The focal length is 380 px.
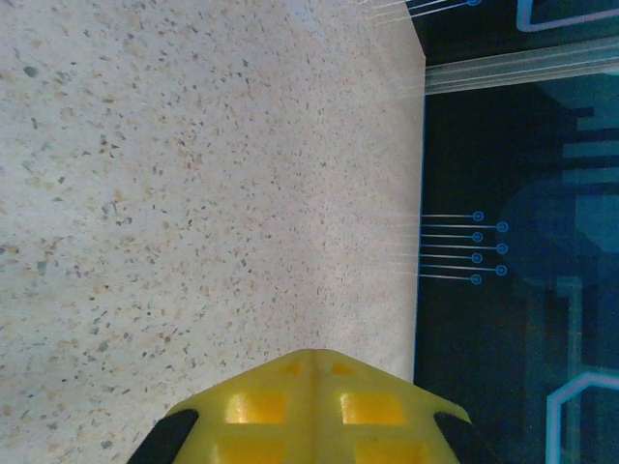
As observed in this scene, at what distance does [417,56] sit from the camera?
0.601m

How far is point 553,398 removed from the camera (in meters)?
0.587

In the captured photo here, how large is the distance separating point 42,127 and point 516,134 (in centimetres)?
70.0

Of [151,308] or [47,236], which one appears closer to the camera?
[47,236]

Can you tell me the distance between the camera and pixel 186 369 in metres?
0.166

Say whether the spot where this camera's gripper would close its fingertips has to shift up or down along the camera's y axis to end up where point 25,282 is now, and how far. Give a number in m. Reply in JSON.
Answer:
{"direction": "up", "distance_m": 0.019}

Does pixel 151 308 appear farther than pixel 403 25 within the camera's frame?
No

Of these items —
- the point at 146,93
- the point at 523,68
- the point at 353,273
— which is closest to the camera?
the point at 146,93

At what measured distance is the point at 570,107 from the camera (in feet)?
1.998

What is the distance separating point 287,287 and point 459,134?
0.567m

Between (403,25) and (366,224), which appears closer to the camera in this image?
(366,224)

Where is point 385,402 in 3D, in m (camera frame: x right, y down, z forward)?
(0.014, 0.032, 0.070)

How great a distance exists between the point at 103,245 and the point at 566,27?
2.277 ft

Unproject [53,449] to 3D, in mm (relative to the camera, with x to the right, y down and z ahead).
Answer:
(-80, 68, 116)

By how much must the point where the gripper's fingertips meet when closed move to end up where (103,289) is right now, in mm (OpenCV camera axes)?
(-73, -14, 37)

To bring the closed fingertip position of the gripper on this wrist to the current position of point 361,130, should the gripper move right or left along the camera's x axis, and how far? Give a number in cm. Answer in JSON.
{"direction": "right", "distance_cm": 4.9}

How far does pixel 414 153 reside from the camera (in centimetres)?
59.6

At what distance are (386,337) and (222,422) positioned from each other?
43.3 cm

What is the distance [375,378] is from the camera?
7.4 cm

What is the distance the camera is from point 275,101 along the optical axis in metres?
0.226

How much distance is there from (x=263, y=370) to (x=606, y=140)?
0.716m

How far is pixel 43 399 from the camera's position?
11.3 centimetres

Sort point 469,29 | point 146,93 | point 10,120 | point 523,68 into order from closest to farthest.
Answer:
point 10,120
point 146,93
point 469,29
point 523,68

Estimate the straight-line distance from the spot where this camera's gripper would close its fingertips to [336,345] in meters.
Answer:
0.238

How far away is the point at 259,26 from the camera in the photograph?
21.0 centimetres

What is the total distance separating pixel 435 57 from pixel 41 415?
71.9 centimetres

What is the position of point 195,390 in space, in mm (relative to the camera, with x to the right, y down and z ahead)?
(-52, 73, 172)
